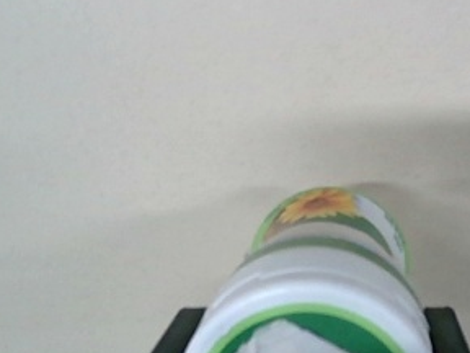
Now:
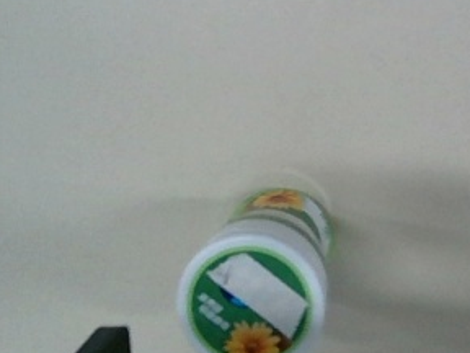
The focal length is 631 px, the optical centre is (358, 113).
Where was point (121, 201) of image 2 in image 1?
[111, 223]
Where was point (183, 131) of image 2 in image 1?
[170, 121]
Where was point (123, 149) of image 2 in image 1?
[100, 157]
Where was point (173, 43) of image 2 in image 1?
[136, 9]
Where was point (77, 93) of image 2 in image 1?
[30, 96]
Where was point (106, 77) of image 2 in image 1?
[62, 69]
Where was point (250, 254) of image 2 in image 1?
moved
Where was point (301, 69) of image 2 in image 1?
[305, 13]
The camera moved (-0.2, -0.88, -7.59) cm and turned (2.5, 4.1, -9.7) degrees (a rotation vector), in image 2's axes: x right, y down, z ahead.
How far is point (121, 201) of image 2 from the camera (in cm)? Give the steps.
In image 1: (111, 223)
Lens distortion: small
With the camera's turn undone = (111, 223) rotated by (-2.5, -4.1, 9.7) degrees = (37, 207)
Disparity in x = 37 − 121 = -84 px
Pixels from centre = 37 − 358 = -321 px
Depth = (focal length × move right − pixels from centre × move ahead) / disparity = (631 × (-0.2) − (-321) × (-7.59)) / (-84) = (-126.2 − 2436.39) / (-84) = -2562.59 / (-84) = 30.5 cm
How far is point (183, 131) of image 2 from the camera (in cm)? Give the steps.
In image 1: (170, 121)
Lens distortion: small
With the camera's turn undone = (170, 121) rotated by (-2.5, -4.1, 9.7) degrees = (119, 112)
Disparity in x = 119 − 183 = -64 px
Pixels from centre = 119 − 358 = -239 px
Depth = (focal length × move right − pixels from centre × move ahead) / disparity = (631 × (-0.2) − (-239) × (-7.59)) / (-64) = (-126.2 − 1814.01) / (-64) = -1940.21 / (-64) = 30.3 cm
